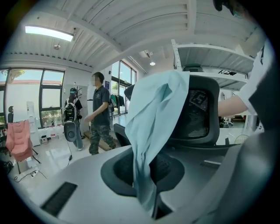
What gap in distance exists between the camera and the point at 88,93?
2315mm

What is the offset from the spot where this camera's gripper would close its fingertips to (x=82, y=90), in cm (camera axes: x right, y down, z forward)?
(-201.8, -78.2, 176.5)

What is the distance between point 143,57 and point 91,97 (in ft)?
18.507

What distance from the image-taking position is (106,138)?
101.9 centimetres

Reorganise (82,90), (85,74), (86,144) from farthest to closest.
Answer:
(85,74), (82,90), (86,144)

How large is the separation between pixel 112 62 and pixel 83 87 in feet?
4.535

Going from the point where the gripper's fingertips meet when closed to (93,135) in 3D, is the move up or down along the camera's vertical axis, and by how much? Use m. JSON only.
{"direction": "down", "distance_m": 0.380}

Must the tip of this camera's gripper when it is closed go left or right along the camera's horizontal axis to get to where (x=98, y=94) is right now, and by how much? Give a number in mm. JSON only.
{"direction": "left", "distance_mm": 639}

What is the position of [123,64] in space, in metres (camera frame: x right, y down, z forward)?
(-1.309, -3.881, 4.739)

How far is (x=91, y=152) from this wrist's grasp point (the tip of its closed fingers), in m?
1.422

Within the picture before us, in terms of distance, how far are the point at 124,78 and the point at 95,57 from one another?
3.241m

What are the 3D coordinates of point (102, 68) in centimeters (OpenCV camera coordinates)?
(-151.6, -173.1, 225.0)

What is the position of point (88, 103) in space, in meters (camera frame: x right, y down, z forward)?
(-1.964, -0.298, 2.157)

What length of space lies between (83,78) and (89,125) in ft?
6.667

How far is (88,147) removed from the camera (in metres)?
1.425

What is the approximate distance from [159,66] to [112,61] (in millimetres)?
6007

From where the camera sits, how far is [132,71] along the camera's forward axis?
581.7 cm

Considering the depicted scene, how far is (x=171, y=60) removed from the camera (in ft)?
17.461

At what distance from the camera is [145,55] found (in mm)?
4799

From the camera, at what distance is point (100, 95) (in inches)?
34.58

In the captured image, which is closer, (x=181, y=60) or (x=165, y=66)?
(x=181, y=60)

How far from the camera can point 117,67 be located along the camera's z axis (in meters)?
4.182

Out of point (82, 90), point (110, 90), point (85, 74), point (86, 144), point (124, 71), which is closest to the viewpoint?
point (86, 144)

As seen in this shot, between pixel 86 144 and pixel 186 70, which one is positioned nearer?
pixel 186 70

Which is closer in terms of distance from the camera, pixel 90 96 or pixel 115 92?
pixel 90 96

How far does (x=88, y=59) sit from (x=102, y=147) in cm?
307.6

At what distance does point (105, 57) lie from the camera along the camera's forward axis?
1880mm
